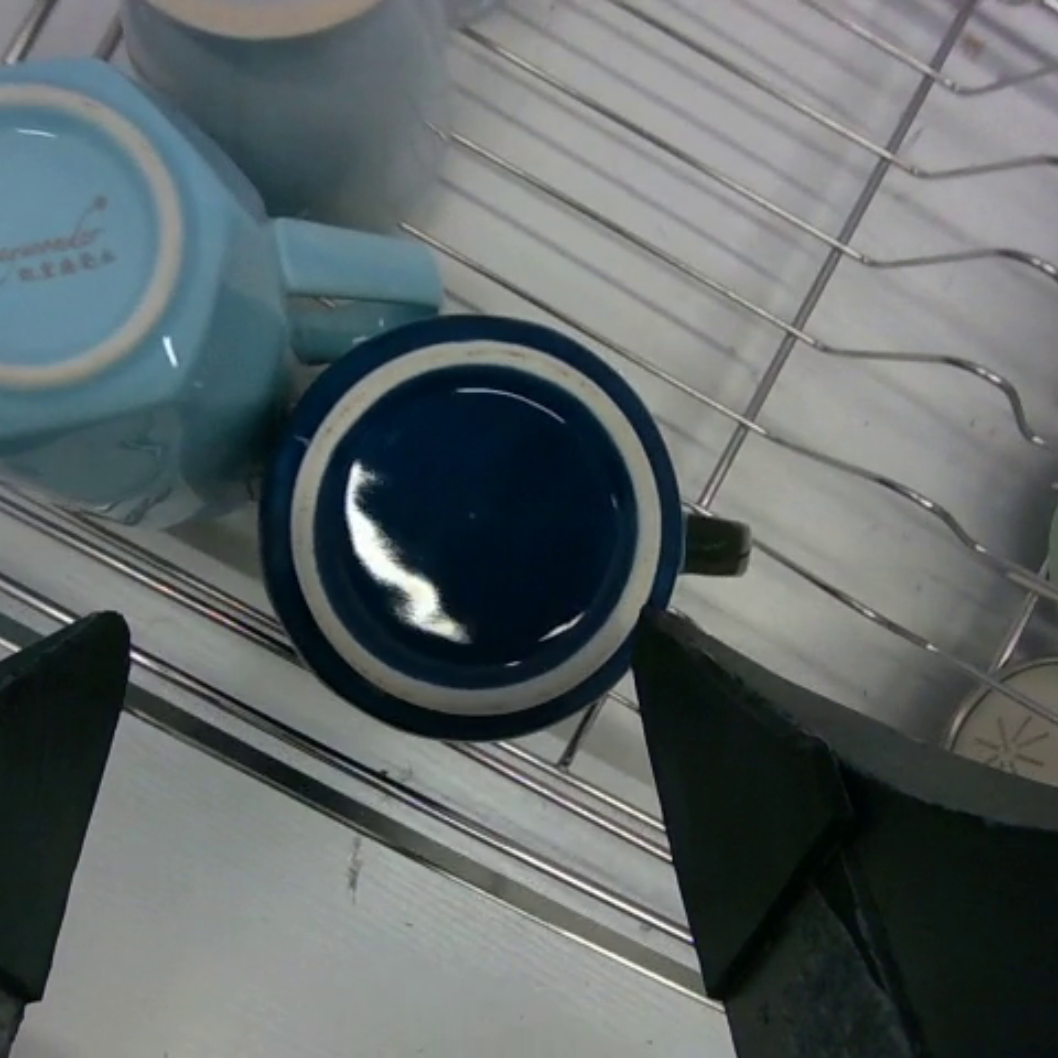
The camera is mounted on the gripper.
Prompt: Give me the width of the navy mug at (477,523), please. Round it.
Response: Close to 8 cm.

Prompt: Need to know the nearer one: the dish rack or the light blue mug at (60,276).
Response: Pretty sure it's the light blue mug.

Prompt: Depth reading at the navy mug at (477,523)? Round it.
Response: I'd say 16 cm.

